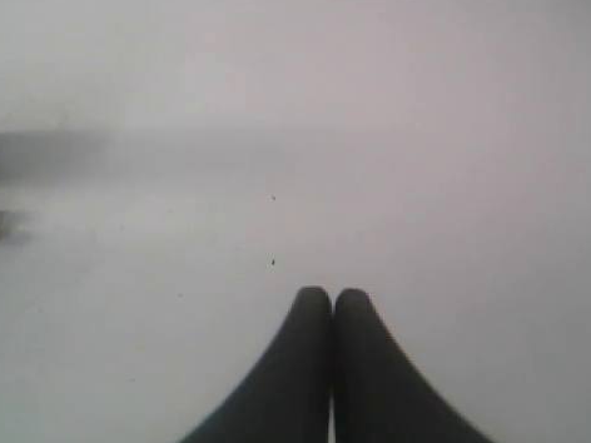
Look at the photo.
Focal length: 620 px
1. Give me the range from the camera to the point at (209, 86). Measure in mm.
514 mm
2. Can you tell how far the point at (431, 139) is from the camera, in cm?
43.4 cm
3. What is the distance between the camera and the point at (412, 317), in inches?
12.2 in
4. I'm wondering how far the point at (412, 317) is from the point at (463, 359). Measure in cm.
3.3 cm
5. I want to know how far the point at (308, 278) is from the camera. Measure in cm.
33.5 cm
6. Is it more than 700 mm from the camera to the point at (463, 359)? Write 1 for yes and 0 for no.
0
